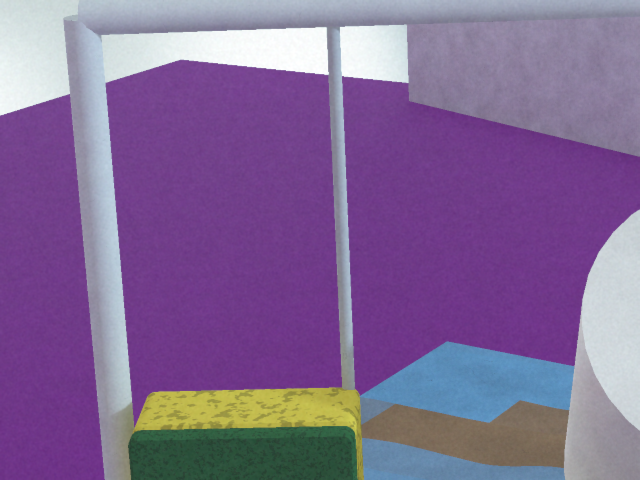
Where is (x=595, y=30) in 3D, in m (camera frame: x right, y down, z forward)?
(0.800, -0.608, 5.078)

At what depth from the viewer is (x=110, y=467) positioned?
1.720 feet

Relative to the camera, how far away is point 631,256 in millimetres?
482

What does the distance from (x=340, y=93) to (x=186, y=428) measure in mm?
104

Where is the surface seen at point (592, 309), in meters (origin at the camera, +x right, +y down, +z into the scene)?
(0.074, 0.019, 0.475)

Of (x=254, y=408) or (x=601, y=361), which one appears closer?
(x=601, y=361)

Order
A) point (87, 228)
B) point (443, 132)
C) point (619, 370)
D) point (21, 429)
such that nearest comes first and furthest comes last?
point (619, 370) < point (87, 228) < point (21, 429) < point (443, 132)

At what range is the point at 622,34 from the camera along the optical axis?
196.71 inches

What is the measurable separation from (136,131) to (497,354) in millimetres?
4507

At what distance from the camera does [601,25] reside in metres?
5.055

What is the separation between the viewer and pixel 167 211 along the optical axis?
4.734 metres

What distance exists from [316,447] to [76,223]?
13.875ft

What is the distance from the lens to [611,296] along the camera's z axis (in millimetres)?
477

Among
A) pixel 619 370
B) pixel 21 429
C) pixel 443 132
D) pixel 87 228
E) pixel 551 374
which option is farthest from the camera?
pixel 443 132

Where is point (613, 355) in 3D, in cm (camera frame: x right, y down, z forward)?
(7.9, 3.1, 46.8)

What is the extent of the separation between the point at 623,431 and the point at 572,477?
0.081 meters

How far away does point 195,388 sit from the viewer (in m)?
3.530

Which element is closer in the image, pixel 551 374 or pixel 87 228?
pixel 87 228

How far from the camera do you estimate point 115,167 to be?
5.195 m

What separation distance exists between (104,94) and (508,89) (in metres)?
5.002

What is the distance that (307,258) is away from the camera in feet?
14.088

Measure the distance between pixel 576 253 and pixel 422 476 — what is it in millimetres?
3285

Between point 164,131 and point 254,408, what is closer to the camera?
point 254,408
